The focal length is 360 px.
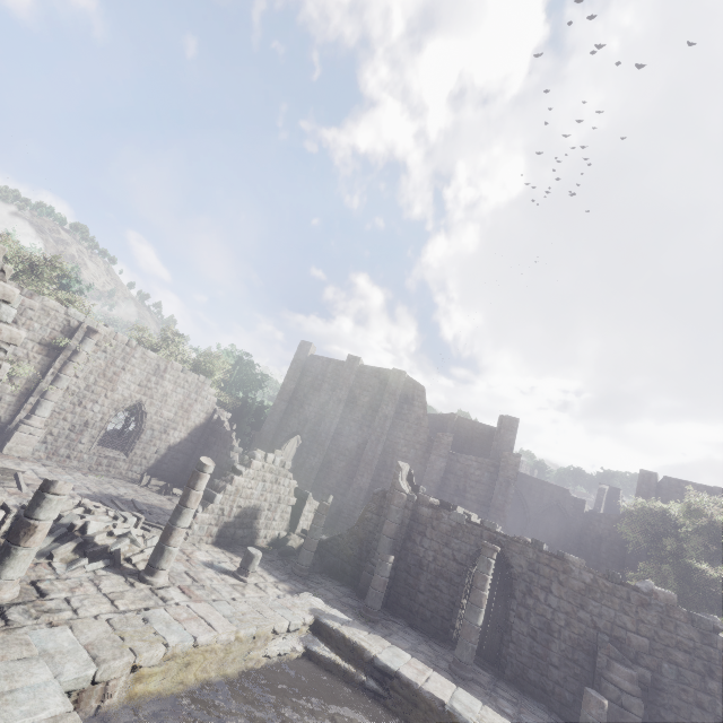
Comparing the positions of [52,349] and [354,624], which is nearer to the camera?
[354,624]

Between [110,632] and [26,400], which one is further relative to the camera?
[26,400]

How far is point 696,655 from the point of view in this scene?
1112 centimetres

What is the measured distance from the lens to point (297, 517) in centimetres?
1875

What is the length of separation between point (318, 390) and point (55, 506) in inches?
977

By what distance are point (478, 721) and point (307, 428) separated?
78.5 feet

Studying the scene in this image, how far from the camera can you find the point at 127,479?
65.6ft

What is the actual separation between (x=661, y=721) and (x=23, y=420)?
1027 inches

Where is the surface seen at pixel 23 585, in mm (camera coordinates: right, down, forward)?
(-7122, 4720, 7609)

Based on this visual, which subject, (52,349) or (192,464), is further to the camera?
(192,464)

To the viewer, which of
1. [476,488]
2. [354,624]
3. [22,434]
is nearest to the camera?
[354,624]

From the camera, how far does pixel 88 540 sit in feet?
32.2

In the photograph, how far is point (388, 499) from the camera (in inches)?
669

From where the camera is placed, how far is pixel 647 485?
31.3m

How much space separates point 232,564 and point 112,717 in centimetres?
787

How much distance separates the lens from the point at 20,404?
16.5 m

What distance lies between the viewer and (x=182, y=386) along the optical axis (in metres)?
22.8

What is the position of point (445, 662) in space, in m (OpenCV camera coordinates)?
(2.77, 9.90, 11.88)

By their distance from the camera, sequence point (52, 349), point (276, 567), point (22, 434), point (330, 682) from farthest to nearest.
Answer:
point (52, 349) → point (22, 434) → point (276, 567) → point (330, 682)

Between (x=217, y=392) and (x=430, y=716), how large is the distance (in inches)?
940

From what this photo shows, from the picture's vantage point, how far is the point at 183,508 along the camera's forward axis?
10125mm

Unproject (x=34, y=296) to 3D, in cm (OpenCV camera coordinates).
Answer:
(-1469, -292, 1623)

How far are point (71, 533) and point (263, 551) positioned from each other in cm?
825
